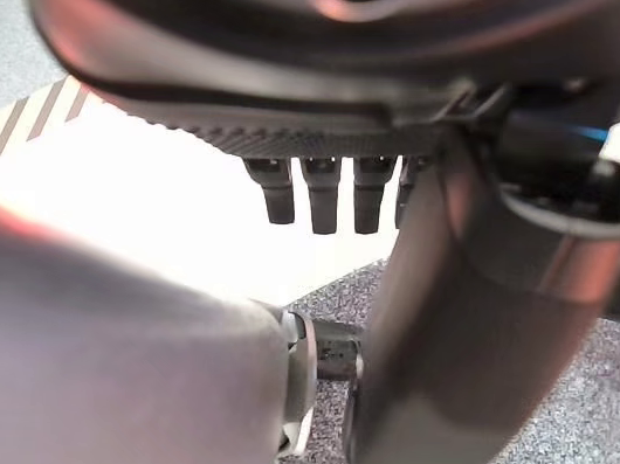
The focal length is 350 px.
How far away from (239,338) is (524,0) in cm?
12.3

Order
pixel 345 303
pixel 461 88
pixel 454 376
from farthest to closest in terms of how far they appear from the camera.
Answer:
pixel 345 303 → pixel 454 376 → pixel 461 88

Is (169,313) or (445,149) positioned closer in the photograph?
(445,149)

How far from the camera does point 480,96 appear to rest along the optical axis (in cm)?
7.2

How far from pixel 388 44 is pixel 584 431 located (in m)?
0.56

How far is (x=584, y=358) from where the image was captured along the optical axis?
43.8cm

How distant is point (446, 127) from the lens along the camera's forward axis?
0.263ft

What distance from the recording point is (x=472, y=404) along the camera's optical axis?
100 millimetres

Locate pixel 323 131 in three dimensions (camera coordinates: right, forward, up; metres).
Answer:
(0.003, 0.080, 0.022)

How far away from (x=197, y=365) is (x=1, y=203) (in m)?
0.06

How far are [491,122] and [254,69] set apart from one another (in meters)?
0.05

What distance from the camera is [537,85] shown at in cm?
6.8

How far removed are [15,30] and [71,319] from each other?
873 mm

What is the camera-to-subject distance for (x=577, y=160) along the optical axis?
7.4 cm

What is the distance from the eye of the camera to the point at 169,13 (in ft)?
0.23

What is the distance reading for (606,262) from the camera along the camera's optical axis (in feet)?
0.24

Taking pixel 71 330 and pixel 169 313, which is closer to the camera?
pixel 71 330

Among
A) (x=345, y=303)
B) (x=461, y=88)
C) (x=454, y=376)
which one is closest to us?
(x=461, y=88)

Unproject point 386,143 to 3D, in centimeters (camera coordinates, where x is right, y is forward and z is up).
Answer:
(1.8, 8.4, 2.1)

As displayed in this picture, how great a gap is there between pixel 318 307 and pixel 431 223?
419 mm

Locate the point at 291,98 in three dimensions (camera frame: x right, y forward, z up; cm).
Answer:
(-0.3, 7.1, 2.6)

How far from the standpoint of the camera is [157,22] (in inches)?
2.76

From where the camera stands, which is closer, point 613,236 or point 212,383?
point 613,236
